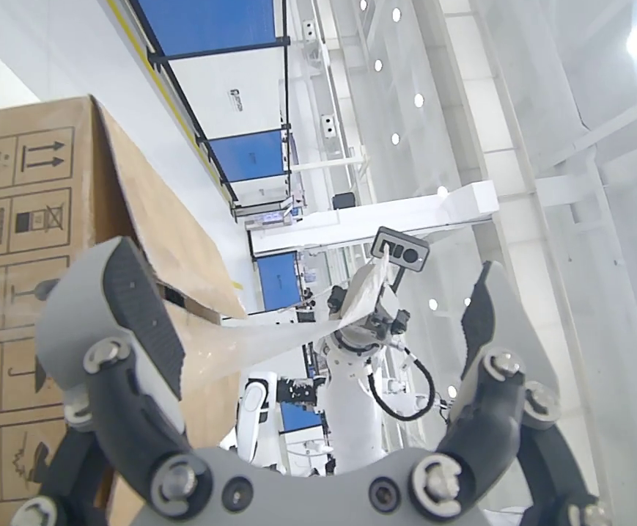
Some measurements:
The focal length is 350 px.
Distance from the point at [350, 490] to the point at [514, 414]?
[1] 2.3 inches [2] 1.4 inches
[2]
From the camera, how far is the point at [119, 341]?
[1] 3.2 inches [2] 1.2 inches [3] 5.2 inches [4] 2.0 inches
[1]
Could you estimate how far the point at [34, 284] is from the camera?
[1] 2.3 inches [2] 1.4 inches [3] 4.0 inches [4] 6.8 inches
[4]
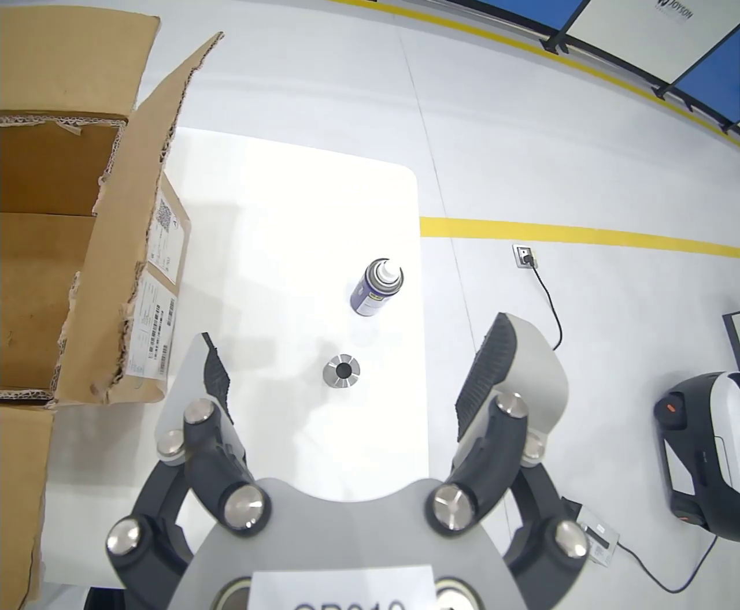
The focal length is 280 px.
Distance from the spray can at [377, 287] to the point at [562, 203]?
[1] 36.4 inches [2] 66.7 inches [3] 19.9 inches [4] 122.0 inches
[2]
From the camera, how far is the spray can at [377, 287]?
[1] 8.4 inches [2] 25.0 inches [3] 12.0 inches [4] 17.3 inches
[3]
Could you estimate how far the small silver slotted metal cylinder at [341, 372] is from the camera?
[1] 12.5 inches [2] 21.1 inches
[1]
